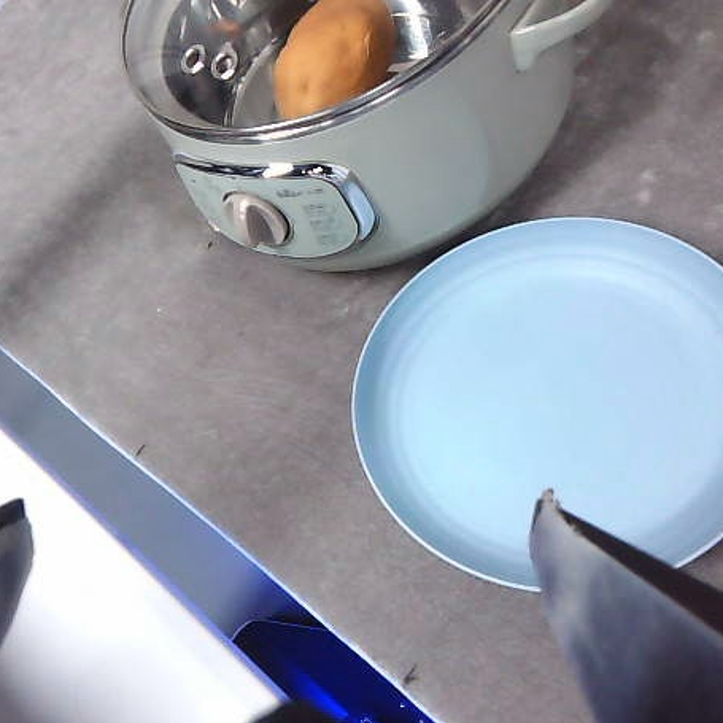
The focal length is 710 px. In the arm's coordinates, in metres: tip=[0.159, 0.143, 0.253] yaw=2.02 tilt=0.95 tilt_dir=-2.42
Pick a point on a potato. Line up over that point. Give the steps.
Potato: pixel (332, 56)
Going straight down, the gripper lands at: (462, 688)
Error right in the image ≈ -0.021 m
Error up in the image ≈ 0.318 m
Image right, in the arm's axes = (cos(yaw), sin(yaw)) = (cos(2.02), sin(2.02)) = (-0.434, 0.901)
Image up, in the arm's axes = (-sin(yaw), cos(yaw)) = (-0.901, -0.434)
Move = error right × image right + error up × image up = -0.021 × (-0.434, 0.901) + 0.318 × (-0.901, -0.434) = (-0.277, -0.157) m
New position = tip + move = (0.159, 0.143) + (-0.277, -0.157) = (-0.118, -0.014) m
Length of the move = √((-0.277)² + (-0.157)²) = 0.318 m
Lined up before the move (within 0.02 m)? 0.318 ≥ 0.02, so no
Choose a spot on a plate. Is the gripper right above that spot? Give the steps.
Plate: pixel (572, 382)
Going straight down, the gripper lands at: (462, 688)
Error right in the image ≈ 0.074 m
Error up in the image ≈ 0.143 m
Image right, in the arm's axes = (cos(yaw), sin(yaw)) = (cos(2.02), sin(2.02)) = (-0.434, 0.901)
Image up, in the arm's axes = (-sin(yaw), cos(yaw)) = (-0.901, -0.434)
Move = error right × image right + error up × image up = 0.074 × (-0.434, 0.901) + 0.143 × (-0.901, -0.434) = (-0.161, 0.005) m
New position = tip + move = (0.159, 0.143) + (-0.161, 0.005) = (-0.002, 0.148) m
Length of the move = √((-0.161)² + 0.005²) = 0.161 m
Lined up (within 0.02 m)? 0.161 ≥ 0.02, so no
